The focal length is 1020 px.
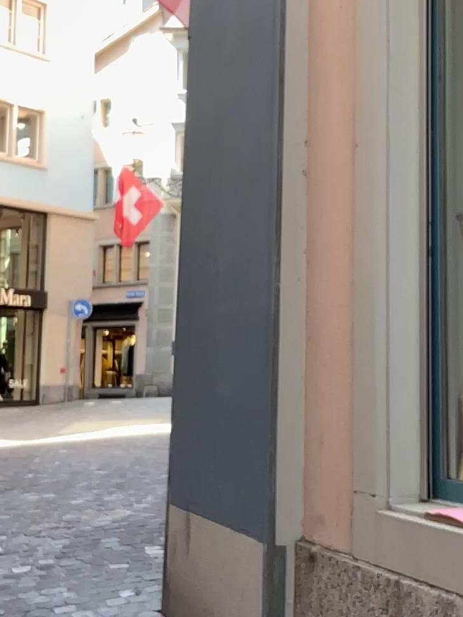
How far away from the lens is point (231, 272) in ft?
11.5

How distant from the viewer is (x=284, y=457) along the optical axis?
10.1 ft

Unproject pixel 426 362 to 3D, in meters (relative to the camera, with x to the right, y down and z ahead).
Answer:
(0.51, 0.14, 2.69)

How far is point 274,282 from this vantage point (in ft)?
10.4

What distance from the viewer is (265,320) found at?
3241 mm

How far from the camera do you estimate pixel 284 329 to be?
3.10 m

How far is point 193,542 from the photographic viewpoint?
3.65 metres

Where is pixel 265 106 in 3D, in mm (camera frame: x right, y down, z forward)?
(111, -663, 3335)

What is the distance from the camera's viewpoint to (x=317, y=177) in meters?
3.02

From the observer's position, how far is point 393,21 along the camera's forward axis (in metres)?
2.80

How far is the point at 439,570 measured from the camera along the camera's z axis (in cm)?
237
